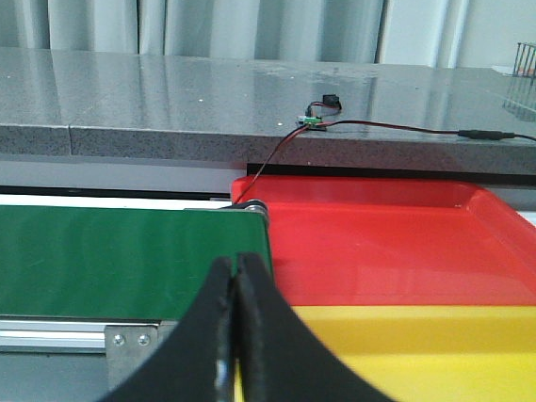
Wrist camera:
- shift to point the jaws at the yellow tray at column 405, row 345: Right: 0.13 m and down: 0.19 m.
- remaining end effector advance to the yellow tray at column 405, row 345: 0.19 m.
